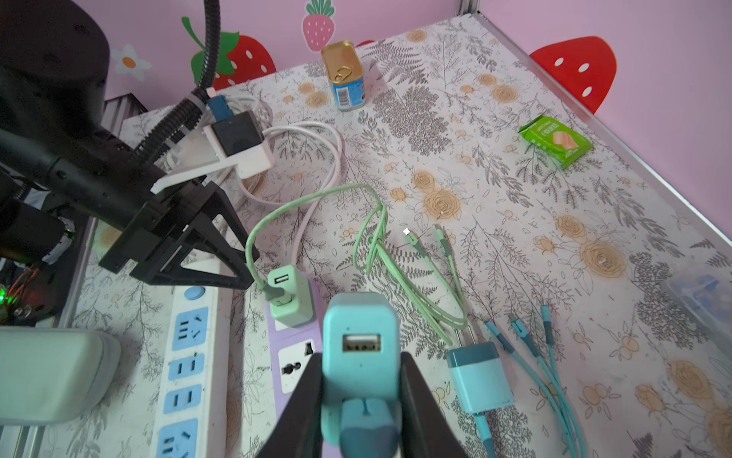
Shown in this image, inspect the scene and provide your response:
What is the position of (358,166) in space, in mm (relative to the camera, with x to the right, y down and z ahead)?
(-5, -76, 368)

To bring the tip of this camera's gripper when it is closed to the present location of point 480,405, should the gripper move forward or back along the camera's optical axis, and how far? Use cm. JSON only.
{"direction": "forward", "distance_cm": 11.1}

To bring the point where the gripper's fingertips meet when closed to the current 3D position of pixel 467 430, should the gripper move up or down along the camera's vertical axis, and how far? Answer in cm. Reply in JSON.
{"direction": "down", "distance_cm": 11.6}

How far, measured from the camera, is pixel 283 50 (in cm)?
53.5

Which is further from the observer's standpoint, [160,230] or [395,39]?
[395,39]

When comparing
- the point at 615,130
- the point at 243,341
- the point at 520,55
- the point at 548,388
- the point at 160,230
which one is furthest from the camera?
the point at 520,55

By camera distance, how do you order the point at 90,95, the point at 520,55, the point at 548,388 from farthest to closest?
the point at 520,55, the point at 548,388, the point at 90,95

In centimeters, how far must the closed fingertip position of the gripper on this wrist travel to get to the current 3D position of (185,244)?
18.0

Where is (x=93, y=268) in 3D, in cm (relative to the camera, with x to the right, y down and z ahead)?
(-35.3, 5.6, 33.7)

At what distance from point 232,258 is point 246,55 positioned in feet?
1.548

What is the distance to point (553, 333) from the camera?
0.245 meters

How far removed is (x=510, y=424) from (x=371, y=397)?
0.218 meters

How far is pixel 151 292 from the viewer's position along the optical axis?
31.3cm

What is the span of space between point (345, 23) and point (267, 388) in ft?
1.993

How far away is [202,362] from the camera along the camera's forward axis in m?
0.241

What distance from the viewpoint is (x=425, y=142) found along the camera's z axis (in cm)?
37.5

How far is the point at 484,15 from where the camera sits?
534 mm

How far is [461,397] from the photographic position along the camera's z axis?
212 mm

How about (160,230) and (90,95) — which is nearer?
(90,95)

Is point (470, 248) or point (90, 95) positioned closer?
point (90, 95)

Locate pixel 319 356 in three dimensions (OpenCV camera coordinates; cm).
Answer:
(-1.4, 4.2, 8.6)

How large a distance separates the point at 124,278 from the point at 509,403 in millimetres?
442

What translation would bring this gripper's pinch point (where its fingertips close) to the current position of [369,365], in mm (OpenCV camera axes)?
(4, -9, -15)

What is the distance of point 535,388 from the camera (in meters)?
0.228

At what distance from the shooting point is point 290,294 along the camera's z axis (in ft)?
0.693

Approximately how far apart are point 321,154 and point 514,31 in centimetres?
42.9

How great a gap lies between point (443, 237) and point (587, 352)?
16.0 centimetres
